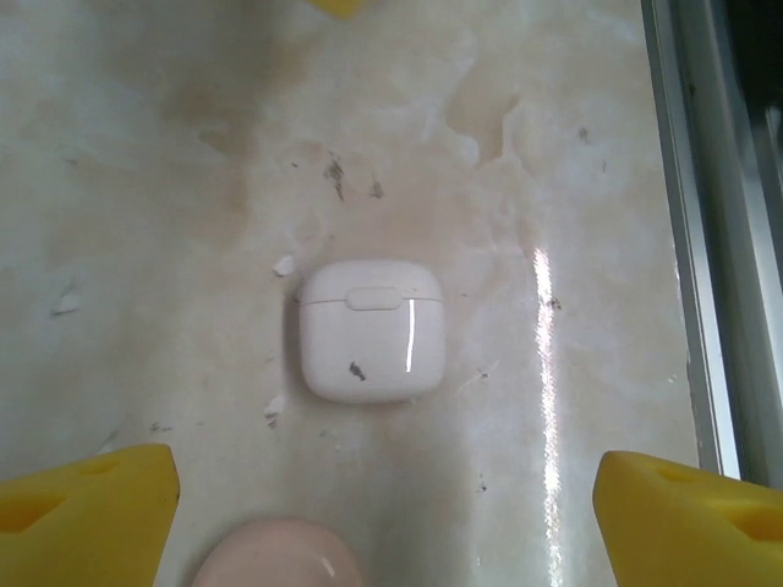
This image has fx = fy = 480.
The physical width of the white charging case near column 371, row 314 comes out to four centimetres.
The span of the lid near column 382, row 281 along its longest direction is four centimetres.
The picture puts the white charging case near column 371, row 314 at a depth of fourteen centimetres.
